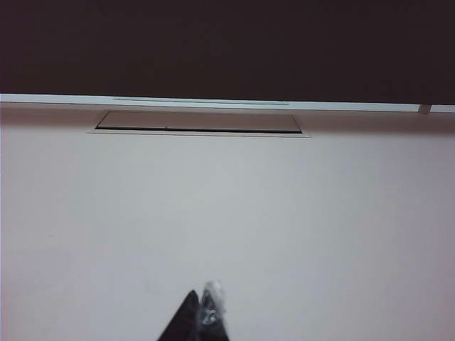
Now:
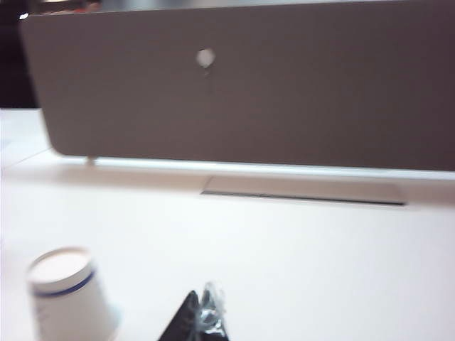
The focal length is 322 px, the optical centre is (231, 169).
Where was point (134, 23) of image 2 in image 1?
out of view
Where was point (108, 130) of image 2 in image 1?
out of view
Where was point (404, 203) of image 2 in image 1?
[302, 131]
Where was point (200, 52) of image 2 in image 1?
out of view
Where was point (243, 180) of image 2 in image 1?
[144, 115]
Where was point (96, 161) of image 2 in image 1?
out of view
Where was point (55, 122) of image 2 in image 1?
out of view
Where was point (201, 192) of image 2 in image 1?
[94, 128]
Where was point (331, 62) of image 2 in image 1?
out of view
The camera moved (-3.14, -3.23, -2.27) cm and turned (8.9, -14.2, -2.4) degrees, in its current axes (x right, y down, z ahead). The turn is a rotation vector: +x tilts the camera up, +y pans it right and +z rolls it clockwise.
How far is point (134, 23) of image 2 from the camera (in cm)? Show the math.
Match in image 1: out of view, so can't triangulate
Depth by eye ≈ 65.0 cm
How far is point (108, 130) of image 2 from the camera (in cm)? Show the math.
Match in image 1: out of view, so can't triangulate
Depth by eye ≈ 75.0 cm
